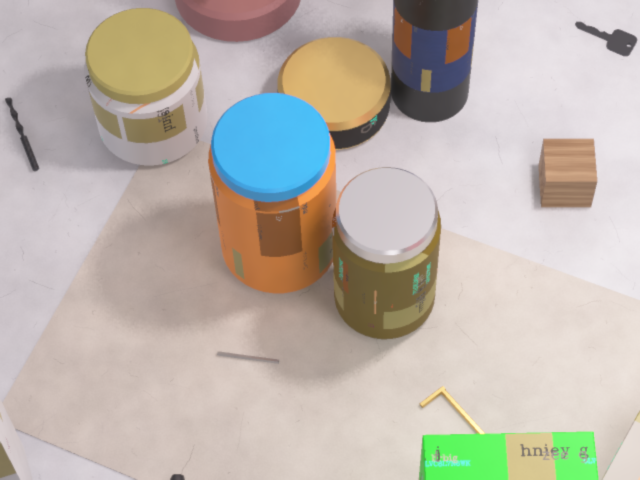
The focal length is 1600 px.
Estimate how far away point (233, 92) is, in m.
1.23
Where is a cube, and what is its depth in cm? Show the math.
Pixel: (567, 172)
Opposite edges: (568, 138), (568, 207)
Size in the image = 207 - 138 = 69 px
Actual size ~ 5.1 cm
Distance = focal length * actual size / size in the image = 1600 * 5.1 / 69 = 118.3 cm
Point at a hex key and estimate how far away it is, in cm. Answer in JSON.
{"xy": [454, 405], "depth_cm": 109.5}
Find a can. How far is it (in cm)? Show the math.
Pixel: (340, 87)
Opposite edges: (301, 46), (381, 126)
Size in the image = sqrt((381 - 301)**2 + (126 - 46)**2) = 113 px
Actual size ~ 8.6 cm
Distance = focal length * actual size / size in the image = 1600 * 8.6 / 113 = 121.8 cm
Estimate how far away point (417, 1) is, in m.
1.09
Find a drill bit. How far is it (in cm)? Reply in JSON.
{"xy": [23, 136], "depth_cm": 121.0}
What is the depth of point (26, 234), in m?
1.18
